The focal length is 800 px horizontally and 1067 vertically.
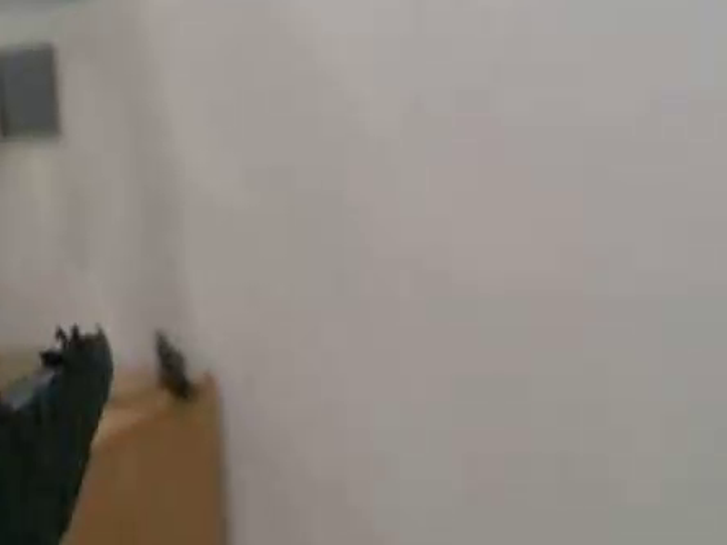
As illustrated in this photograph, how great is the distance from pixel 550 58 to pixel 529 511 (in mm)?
394

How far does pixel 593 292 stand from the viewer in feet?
2.96

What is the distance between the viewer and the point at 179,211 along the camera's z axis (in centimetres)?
106.9

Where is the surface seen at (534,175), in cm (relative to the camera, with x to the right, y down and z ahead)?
(19.4, -8.1, 91.6)

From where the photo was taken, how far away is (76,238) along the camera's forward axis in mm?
1127

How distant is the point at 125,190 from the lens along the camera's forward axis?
1095 mm

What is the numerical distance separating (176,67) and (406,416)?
0.45 m

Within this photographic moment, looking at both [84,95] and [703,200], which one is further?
[84,95]

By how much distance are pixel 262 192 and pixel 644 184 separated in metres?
0.46

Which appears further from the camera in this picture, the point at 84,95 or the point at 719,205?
the point at 84,95

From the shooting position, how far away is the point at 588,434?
3.005ft

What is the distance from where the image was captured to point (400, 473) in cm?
99.3

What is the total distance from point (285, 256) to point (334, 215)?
3.06 inches

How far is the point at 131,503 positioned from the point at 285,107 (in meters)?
0.40

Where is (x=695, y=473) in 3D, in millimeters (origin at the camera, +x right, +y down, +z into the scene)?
(371, 169, 880)

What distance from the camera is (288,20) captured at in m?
1.00

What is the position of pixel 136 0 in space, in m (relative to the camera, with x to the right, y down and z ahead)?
(-0.293, -0.262, 1.068)

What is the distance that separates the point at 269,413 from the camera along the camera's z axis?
1047 millimetres

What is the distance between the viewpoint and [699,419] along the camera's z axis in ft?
2.87

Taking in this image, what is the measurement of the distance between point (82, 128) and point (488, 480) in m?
0.65
